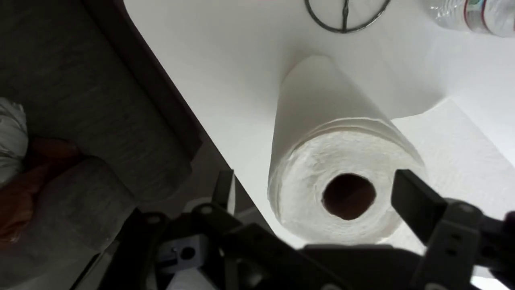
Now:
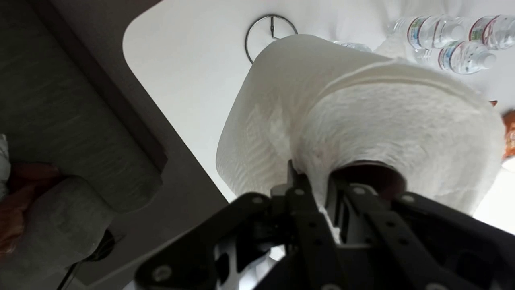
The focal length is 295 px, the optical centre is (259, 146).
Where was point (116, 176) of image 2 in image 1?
[138, 161]
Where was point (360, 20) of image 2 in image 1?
out of view
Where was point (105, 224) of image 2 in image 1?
[124, 215]
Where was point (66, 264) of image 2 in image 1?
[77, 257]
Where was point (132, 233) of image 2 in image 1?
hidden
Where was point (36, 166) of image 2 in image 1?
[53, 143]
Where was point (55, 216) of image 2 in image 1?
[65, 203]
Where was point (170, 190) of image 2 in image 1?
[204, 176]
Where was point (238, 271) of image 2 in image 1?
on the gripper
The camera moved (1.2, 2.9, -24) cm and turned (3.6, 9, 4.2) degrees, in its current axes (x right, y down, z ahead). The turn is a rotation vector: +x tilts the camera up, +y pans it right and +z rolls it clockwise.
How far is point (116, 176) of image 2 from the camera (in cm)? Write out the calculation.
Same point in image 1: (138, 161)
Lens distortion: small
Without the rotation = (138, 161) rotated by (-3.6, -9, -4.2) degrees = (81, 193)
Shift in x = 81 - 116 = -35 px
Pixels from centre = 81 - 259 = -178 px
Depth = (focal length * move right - pixels from centre * move ahead) / shift = (295 * 1.2 - (-178) * (-24)) / (-35) = (354 - 4272) / (-35) = -3918 / (-35) = 111.9 cm
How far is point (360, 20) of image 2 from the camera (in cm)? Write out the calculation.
Same point in image 1: out of view, so can't triangulate
Depth by eye ≈ 68.6 cm
